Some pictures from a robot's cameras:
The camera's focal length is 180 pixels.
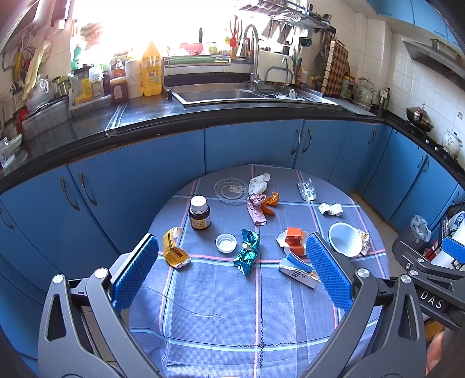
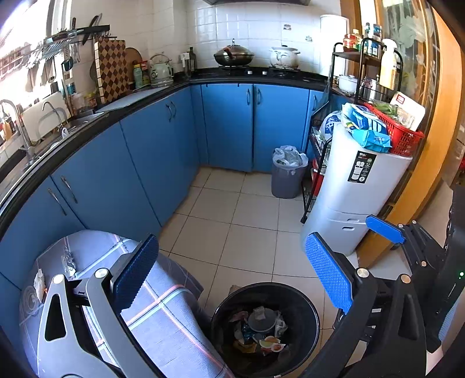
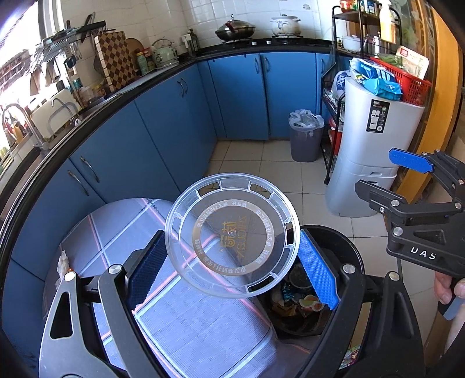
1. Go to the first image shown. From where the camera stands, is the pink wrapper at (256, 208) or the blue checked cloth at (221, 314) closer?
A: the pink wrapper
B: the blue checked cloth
B
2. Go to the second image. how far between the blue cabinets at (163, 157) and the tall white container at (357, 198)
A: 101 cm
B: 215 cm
A
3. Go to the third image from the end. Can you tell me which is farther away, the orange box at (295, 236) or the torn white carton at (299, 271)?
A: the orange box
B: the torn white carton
A
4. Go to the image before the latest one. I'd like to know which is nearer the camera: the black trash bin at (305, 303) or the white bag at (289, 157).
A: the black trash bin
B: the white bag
A
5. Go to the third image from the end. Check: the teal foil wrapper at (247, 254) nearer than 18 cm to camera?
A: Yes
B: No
B
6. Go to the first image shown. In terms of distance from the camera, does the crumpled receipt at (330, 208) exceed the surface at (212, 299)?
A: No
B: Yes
B
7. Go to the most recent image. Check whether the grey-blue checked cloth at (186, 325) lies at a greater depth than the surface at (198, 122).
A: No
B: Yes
A
